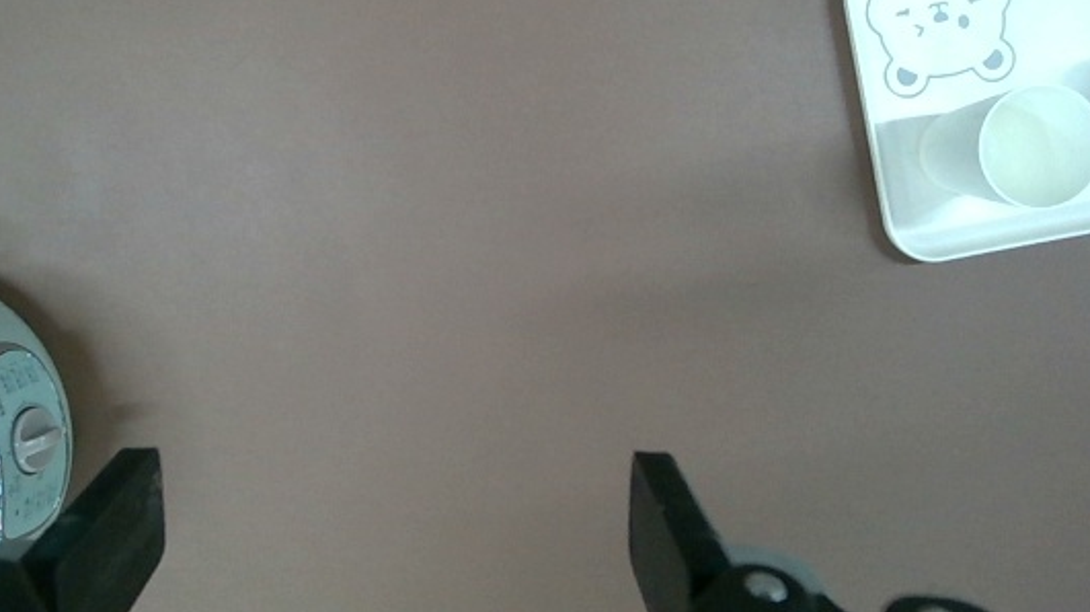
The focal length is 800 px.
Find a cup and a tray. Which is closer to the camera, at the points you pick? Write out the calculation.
Cup: pixel (1017, 148), depth ≈ 47.7 cm
Tray: pixel (969, 19), depth ≈ 55.8 cm
Compare the depths: 47.7 < 55.8
Closer to the camera: cup
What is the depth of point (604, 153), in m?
0.569
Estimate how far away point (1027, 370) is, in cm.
56.3
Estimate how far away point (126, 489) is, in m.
0.136
